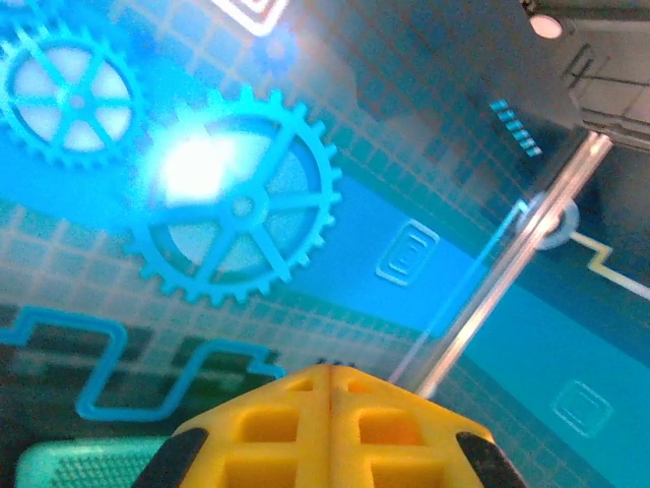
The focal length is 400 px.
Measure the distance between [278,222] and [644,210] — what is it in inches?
26.36

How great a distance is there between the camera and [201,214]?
47.1cm

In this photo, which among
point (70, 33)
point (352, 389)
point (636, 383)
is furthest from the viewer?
point (636, 383)

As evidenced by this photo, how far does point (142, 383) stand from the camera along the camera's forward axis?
1.771ft

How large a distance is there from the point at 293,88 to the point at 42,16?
23.7cm

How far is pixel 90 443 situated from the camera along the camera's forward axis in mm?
531

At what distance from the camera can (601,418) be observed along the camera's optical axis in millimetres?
671

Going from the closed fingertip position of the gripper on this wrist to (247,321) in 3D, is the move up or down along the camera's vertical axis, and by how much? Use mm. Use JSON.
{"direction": "down", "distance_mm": 82}

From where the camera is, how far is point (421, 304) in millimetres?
792

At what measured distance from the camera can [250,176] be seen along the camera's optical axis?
48.1 centimetres

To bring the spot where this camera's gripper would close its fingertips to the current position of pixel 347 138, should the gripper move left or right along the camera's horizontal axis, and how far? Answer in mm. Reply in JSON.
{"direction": "right", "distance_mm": 29}

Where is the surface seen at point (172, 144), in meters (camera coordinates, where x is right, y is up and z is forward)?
(-0.162, 0.105, 0.418)

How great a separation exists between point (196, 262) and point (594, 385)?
705 millimetres

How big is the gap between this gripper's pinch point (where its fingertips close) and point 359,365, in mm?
725

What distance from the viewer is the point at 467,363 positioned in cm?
86.0

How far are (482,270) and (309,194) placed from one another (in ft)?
1.612

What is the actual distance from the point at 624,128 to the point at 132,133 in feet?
12.614

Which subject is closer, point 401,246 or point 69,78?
point 69,78

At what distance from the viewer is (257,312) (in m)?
0.587

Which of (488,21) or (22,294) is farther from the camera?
(488,21)

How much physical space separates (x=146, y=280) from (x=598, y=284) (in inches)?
30.33

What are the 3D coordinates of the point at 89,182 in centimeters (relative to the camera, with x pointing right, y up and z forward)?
(-23.6, 6.1, 39.4)

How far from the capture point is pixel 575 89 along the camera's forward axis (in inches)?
131.98

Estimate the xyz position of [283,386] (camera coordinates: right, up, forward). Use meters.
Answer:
(-0.008, -0.029, 0.079)

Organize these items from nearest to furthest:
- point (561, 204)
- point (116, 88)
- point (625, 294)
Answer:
point (116, 88) < point (625, 294) < point (561, 204)

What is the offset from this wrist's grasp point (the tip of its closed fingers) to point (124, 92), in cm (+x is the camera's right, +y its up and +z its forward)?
(-19.2, 17.8, 28.0)

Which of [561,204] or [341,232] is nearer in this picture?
[341,232]
